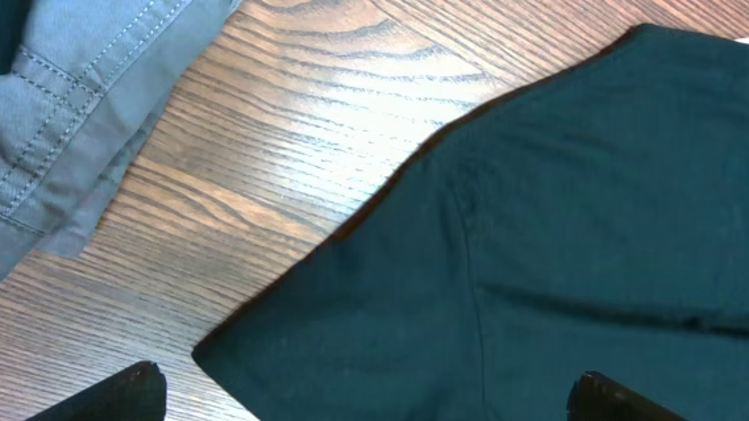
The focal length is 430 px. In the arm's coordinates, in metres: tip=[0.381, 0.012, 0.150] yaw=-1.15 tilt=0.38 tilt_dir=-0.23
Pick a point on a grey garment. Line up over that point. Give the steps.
Grey garment: at (50, 123)
Where the gripper would land: (304, 251)
Gap right in the image ≈ -0.099 m
Gap up in the image ≈ 0.064 m
Image right, in the arm's axes = (cos(yaw), sin(yaw)) = (cos(-1.15), sin(-1.15)) = (0.408, -0.913)
Image up, in the arm's axes = (-sin(yaw), cos(yaw)) = (0.913, 0.408)
Move = gap right · image right + gap up · image up = -0.099 · (0.408, -0.913) + 0.064 · (0.913, 0.408) = (0.018, 0.116) m
Target = tip + move = (0.381, 0.012) + (0.018, 0.116) = (0.399, 0.128) m
Distance to move = √(0.018² + 0.116²) = 0.117 m
Lined up before the move (within 0.02 m)? 0.117 ≥ 0.02, so no
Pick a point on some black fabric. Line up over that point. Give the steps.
Black fabric: at (569, 249)
Where the gripper would land: (304, 251)
Gap right in the image ≈ 0.177 m
Gap up in the image ≈ -0.004 m
Image right, in the arm's axes = (cos(yaw), sin(yaw)) = (cos(-1.15), sin(-1.15)) = (0.408, -0.913)
Image up, in the arm's axes = (-sin(yaw), cos(yaw)) = (0.913, 0.408)
Move = gap right · image right + gap up · image up = 0.177 · (0.408, -0.913) + (-0.004) · (0.913, 0.408) = (0.069, -0.163) m
Target = tip + move = (0.381, 0.012) + (0.069, -0.163) = (0.450, -0.151) m
Distance to move = √(0.069² + (-0.163)²) = 0.177 m
Lined up before the move (within 0.02 m)? 0.177 ≥ 0.02, so no
